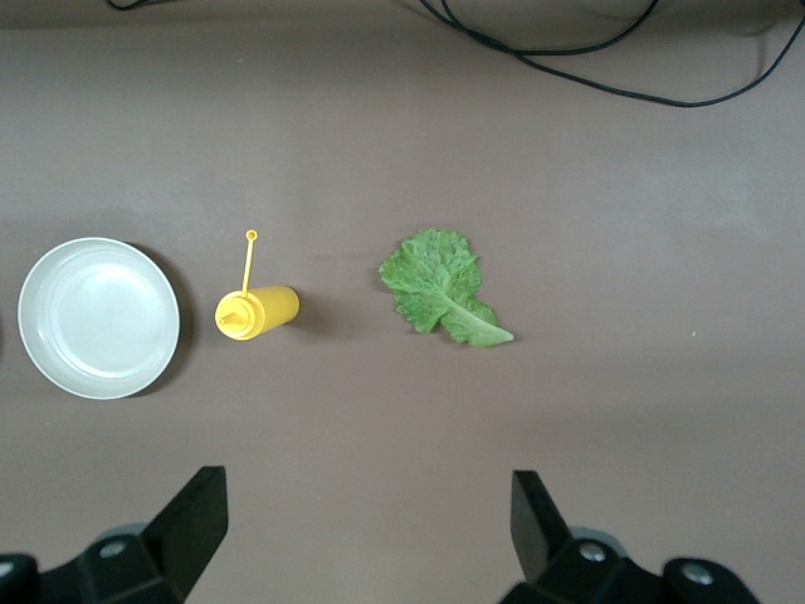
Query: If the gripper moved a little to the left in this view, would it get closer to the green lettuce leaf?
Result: no
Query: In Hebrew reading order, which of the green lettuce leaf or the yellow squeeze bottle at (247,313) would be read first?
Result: the green lettuce leaf
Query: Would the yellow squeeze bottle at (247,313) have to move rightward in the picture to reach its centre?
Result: yes
